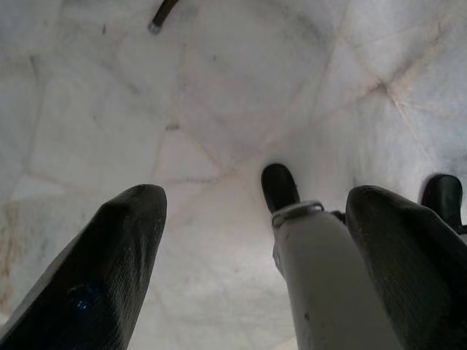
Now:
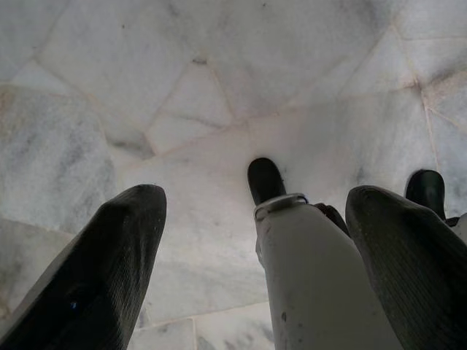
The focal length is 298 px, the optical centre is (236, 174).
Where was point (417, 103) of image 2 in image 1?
[386, 101]
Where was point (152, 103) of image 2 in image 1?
[142, 178]
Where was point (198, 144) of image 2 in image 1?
[196, 203]
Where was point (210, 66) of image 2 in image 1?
[183, 128]
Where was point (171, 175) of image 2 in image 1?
[180, 238]
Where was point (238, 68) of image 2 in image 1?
[210, 122]
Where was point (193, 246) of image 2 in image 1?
[221, 297]
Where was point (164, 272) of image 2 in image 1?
[202, 330]
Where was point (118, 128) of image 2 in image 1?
hidden
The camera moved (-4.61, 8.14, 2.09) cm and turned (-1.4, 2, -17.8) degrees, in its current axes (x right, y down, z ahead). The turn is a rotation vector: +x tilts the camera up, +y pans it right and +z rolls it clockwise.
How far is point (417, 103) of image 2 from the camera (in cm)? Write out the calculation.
Same point in image 1: (386, 101)
Lens distortion: small
Without the rotation = (386, 101) rotated by (1.4, -2, 17.8) degrees = (390, 142)
Shift in y = 142 - 103 = 39 px
Pixels from centre = 142 - 174 = -32 px
Depth = (focal length * move down - pixels from centre * move ahead) / shift = (298 * 8.14 - (-32) * 2.09) / 39 = (2425.72 - (-66.88)) / 39 = 2492.6 / 39 = 63.9 cm
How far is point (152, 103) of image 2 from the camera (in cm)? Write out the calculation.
Same point in image 1: (142, 178)
Lens distortion: small
Without the rotation = (142, 178) rotated by (1.4, -2, 17.8) degrees = (135, 140)
Shift in y = 140 - 103 = 37 px
Pixels from centre = 140 - 174 = -34 px
Depth = (focal length * move down - pixels from centre * move ahead) / shift = (298 * 8.14 - (-34) * 2.09) / 37 = (2425.72 - (-71.06)) / 37 = 2496.78 / 37 = 67.5 cm
